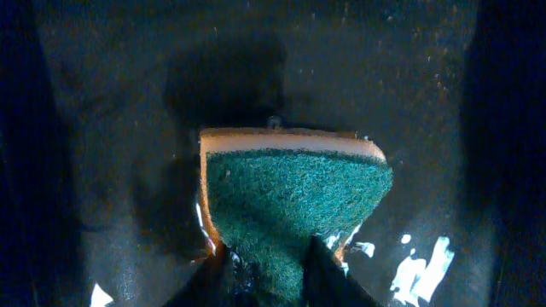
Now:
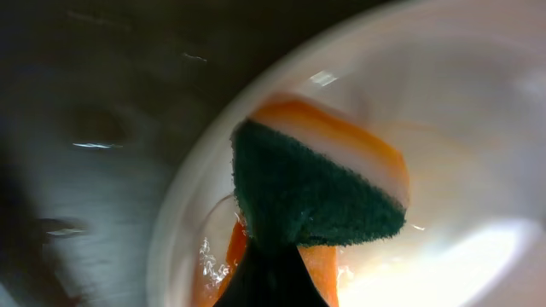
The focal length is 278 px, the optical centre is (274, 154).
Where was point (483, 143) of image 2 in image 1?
out of view
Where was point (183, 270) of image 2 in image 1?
out of view
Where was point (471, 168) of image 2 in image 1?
out of view
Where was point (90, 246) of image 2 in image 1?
out of view
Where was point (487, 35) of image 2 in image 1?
out of view
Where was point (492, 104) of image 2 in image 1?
out of view
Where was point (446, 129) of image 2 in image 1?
out of view
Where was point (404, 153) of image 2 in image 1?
out of view
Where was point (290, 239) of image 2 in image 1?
on the gripper
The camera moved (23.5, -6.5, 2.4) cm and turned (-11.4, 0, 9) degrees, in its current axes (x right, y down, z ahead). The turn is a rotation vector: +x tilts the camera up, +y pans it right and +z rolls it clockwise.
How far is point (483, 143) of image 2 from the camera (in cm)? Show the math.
In image 1: out of view, so can't triangulate
Depth ≈ 11.2 cm
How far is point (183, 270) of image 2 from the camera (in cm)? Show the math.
In image 1: out of view, so can't triangulate
Depth ≈ 10.8 cm
